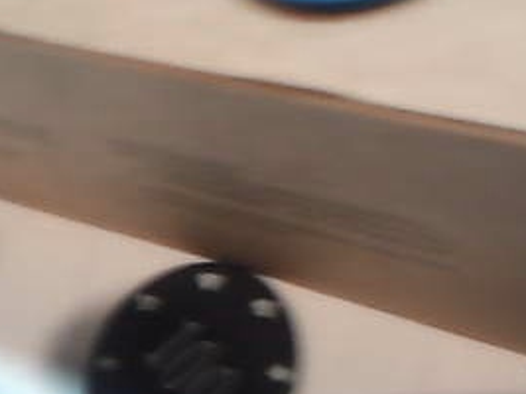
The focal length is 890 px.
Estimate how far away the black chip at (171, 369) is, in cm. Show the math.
Real size ≈ 3.8 cm
Endpoints: (90, 380), (293, 355)
Size in the image = √((293 − 90)² + (380 − 355)²) = 205 px
Distance from the camera = focal length × real size ÷ size in the image = 890 × 3.8 ÷ 205 = 16.5 cm
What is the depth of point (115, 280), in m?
0.17
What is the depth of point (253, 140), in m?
0.12
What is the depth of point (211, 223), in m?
0.15
